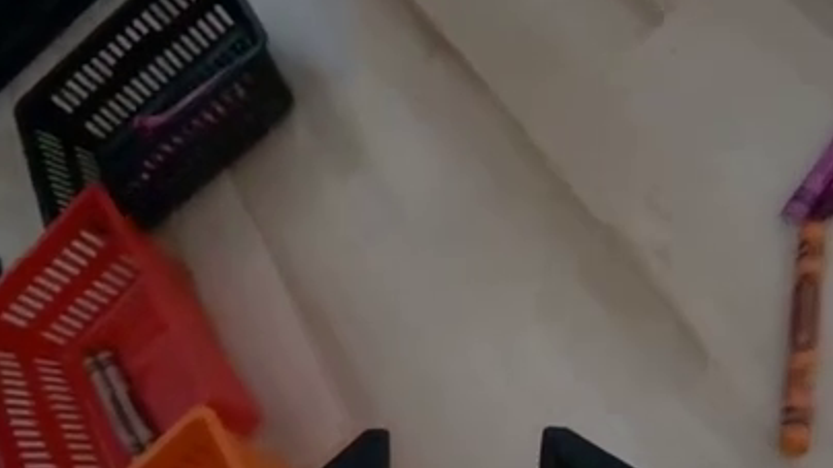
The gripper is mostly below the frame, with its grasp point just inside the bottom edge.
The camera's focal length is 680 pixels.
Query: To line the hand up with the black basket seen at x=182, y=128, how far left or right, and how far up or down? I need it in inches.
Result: 4.9 inches left, then 1.3 inches up
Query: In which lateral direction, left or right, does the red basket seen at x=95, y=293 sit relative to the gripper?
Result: left
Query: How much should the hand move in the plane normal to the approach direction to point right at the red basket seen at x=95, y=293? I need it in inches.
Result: 7.2 inches left, then 2.1 inches down
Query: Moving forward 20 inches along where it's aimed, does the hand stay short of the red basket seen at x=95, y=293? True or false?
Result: false
